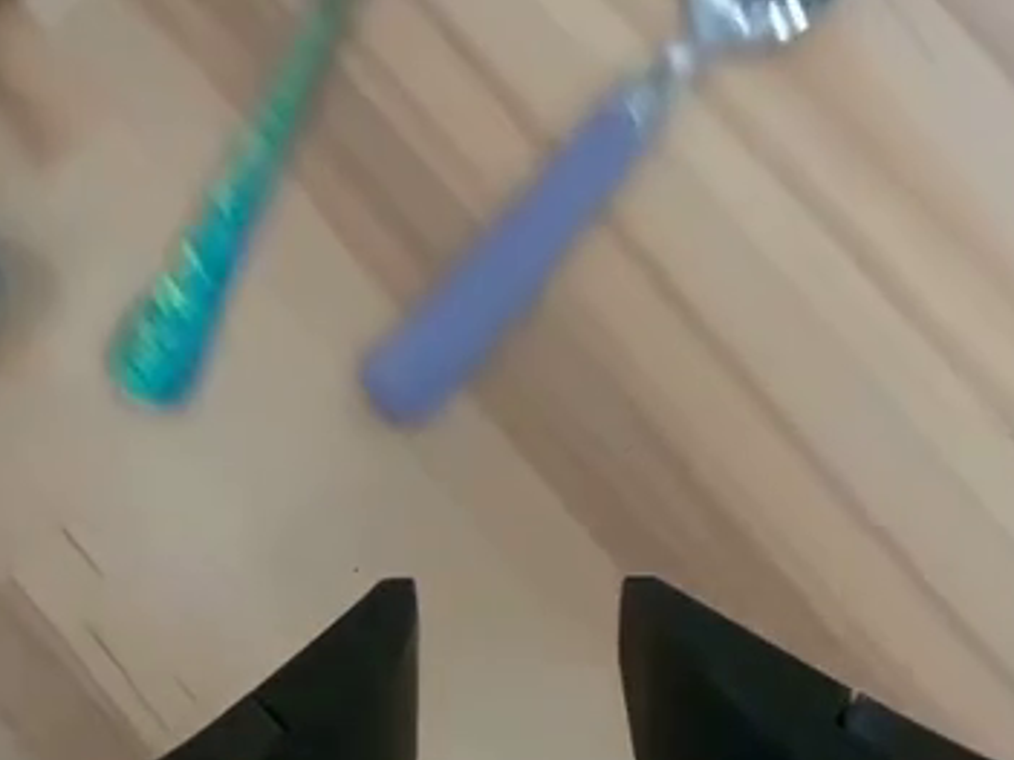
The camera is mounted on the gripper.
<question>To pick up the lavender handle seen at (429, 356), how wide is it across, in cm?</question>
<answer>about 1.7 cm</answer>
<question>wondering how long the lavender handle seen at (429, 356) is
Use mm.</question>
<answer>about 97 mm</answer>
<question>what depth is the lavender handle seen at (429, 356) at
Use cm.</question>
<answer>about 20.9 cm</answer>
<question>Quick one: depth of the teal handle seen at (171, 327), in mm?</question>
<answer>about 212 mm</answer>
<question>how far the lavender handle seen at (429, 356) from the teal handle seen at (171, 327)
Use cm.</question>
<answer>about 5.9 cm</answer>
